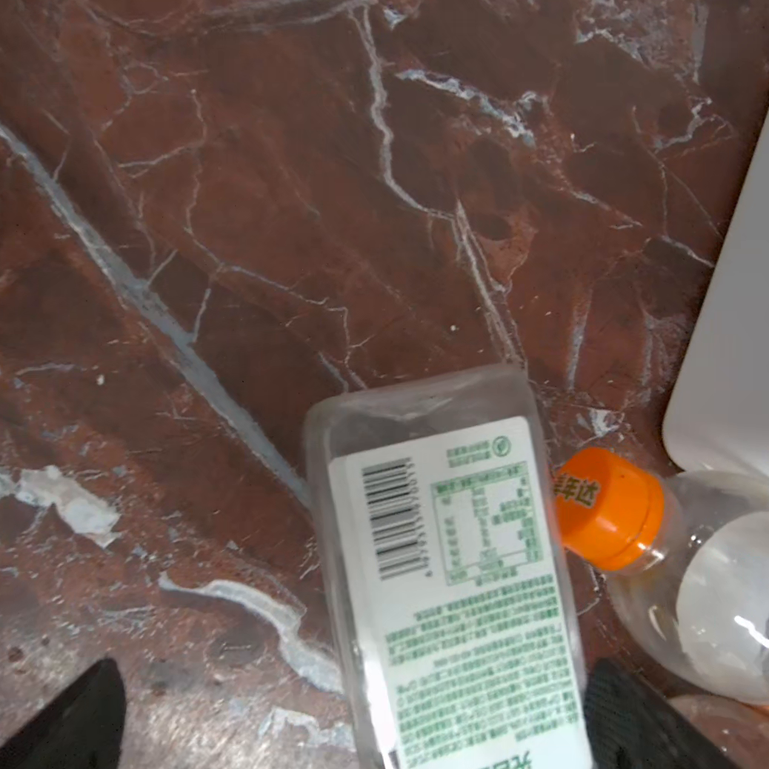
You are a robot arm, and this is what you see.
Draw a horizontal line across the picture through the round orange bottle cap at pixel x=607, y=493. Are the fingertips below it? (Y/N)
Y.
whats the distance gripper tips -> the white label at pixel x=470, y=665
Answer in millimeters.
Distance is 49 millimeters.
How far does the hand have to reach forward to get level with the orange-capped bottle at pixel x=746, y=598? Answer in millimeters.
About 39 millimeters along the axis.
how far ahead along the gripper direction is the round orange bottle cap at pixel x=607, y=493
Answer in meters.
0.052 meters or so.
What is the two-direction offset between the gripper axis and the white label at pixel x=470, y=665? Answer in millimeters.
The gripper should go 31 millimeters to the right and 28 millimeters down.
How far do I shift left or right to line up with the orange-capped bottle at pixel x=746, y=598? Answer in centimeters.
Roughly 11.0 centimeters to the right.
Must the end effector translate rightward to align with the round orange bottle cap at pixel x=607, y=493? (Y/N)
Y.
